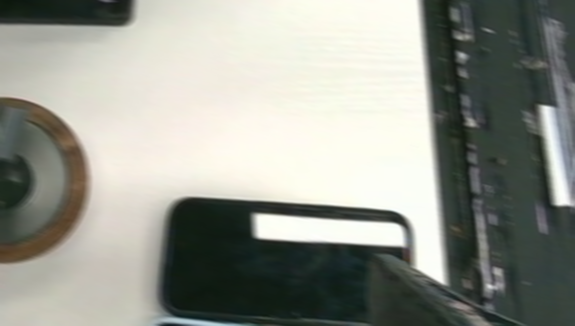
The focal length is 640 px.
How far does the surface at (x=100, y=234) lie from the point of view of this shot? Somewhere near 395 mm.
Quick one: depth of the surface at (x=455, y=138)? Maybe 439 mm.
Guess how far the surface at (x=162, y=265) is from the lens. 386 mm, roughly.
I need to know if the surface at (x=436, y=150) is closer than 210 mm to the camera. No.
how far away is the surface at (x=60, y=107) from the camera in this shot 426 mm or so.
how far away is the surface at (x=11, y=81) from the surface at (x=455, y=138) Just about 308 mm.
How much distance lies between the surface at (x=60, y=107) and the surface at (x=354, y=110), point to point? I'd say 201 mm.
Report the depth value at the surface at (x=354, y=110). 440 mm, roughly.
